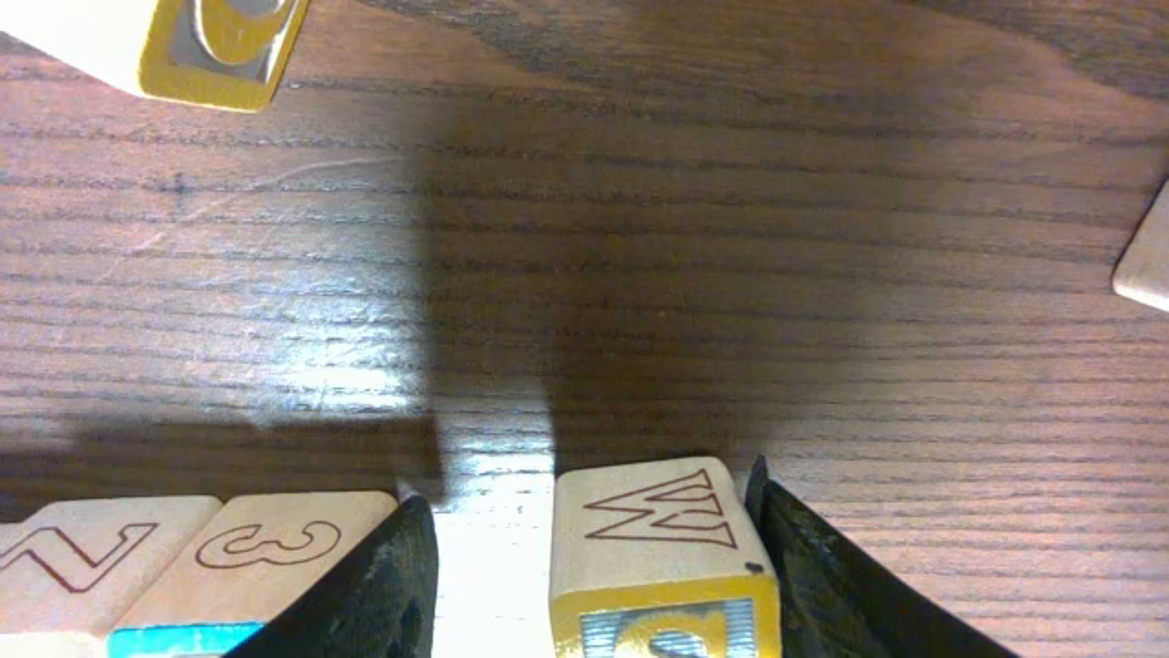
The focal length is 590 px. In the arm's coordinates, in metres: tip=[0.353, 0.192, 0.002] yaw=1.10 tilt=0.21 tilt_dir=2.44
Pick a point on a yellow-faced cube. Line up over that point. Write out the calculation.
Yellow-faced cube: pixel (660, 547)
Going straight down, the gripper lands at: (577, 543)
Error right in the picture ≈ 0.011 m
Error up in the picture ≈ 0.007 m
Picture right, in the arm's axes = (cos(yaw), sin(yaw)) = (cos(1.10), sin(1.10)) = (0.454, 0.891)
Picture up, in the arm's axes = (-sin(yaw), cos(yaw)) = (-0.891, 0.454)
Move = error right × picture right + error up × picture up = 0.011 × (0.454, 0.891) + 0.007 × (-0.891, 0.454) = (-0.001, 0.013) m
Target = tip + move = (0.353, 0.192) + (-0.001, 0.013) = (0.352, 0.205) m
Distance to move = √((-0.001)² + 0.013²) = 0.013 m
Lined up before moving (within 0.02 m)? 0.013 < 0.02, so yes
